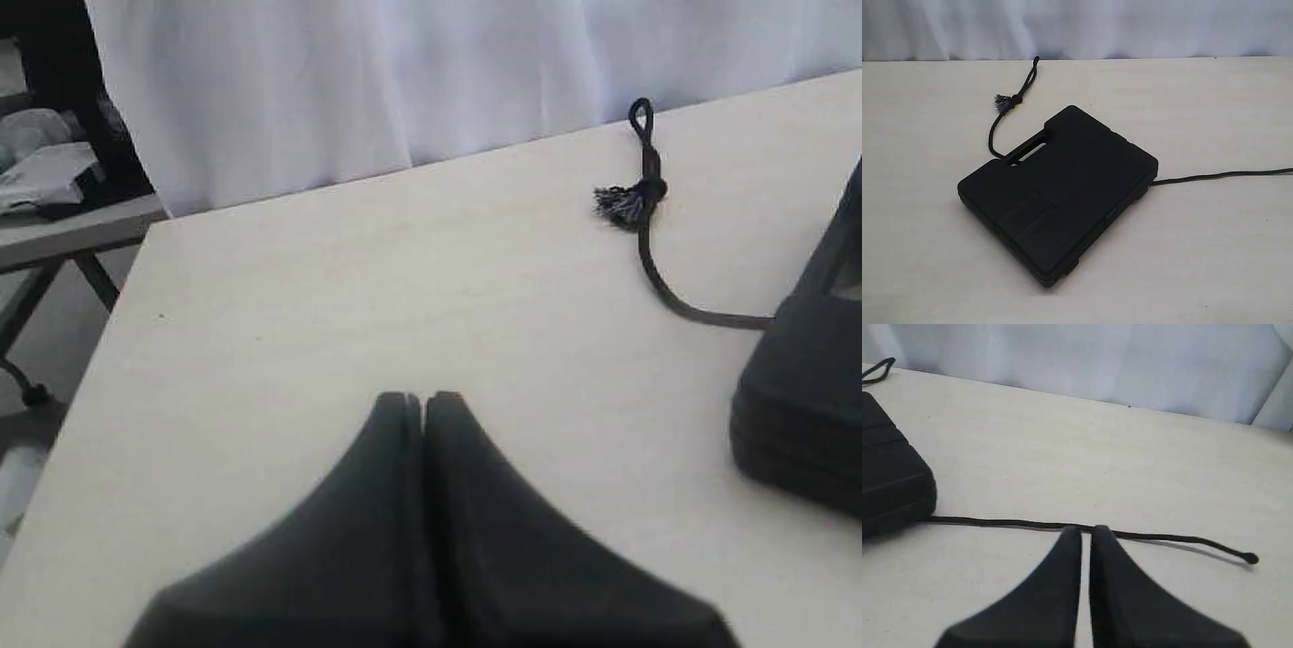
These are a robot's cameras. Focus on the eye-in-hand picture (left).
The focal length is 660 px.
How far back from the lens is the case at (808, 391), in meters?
~0.28 meters.

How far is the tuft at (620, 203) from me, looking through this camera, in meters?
~0.54 meters.

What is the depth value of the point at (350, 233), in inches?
~23 inches.

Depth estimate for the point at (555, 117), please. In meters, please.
~0.67 meters.

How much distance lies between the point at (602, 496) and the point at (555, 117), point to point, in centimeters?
~45 centimeters.

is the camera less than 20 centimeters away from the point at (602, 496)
No.

